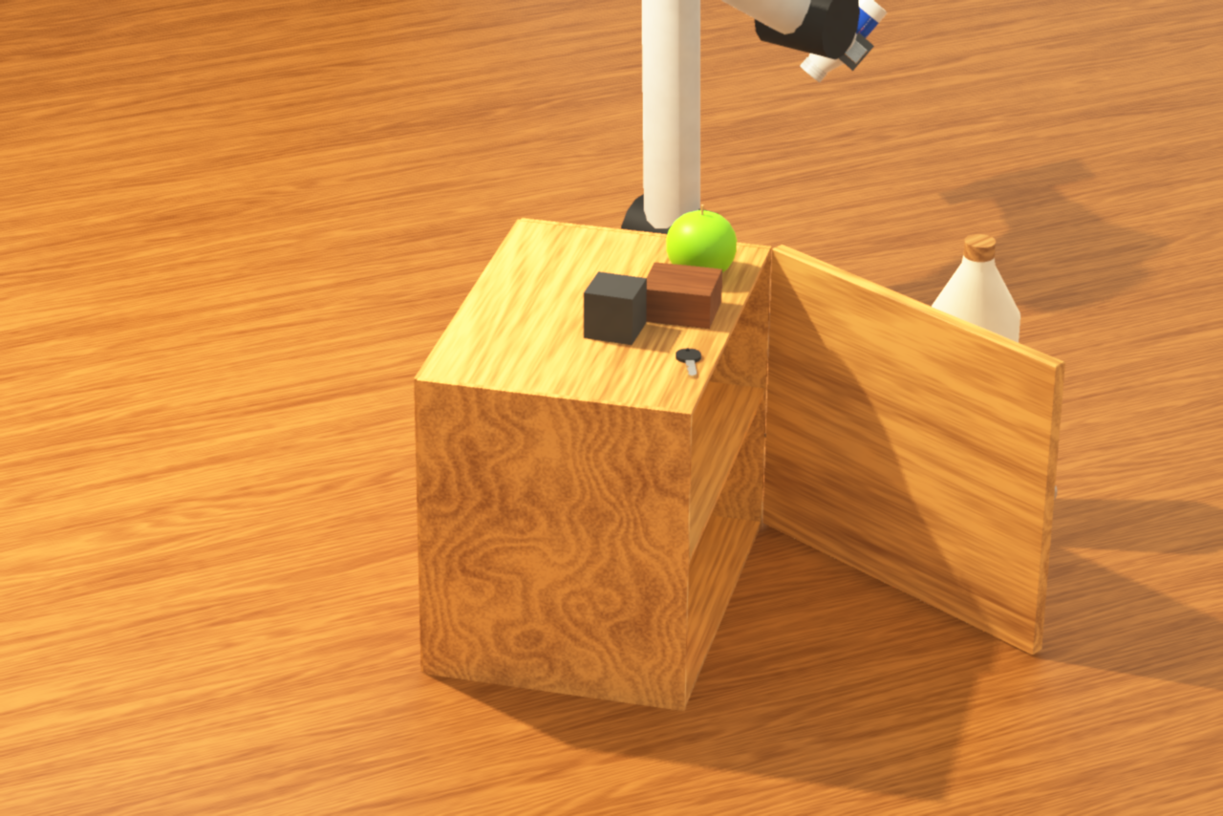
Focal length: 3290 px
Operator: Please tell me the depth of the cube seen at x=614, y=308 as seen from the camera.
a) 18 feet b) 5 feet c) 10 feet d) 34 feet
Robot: c) 10 feet
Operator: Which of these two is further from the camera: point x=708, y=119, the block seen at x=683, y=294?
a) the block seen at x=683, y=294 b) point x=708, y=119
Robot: b) point x=708, y=119
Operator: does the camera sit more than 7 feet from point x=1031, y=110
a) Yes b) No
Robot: a) Yes
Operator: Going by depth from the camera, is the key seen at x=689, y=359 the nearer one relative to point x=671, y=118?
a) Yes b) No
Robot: a) Yes
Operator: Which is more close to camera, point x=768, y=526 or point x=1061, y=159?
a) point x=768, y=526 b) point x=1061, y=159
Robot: a) point x=768, y=526
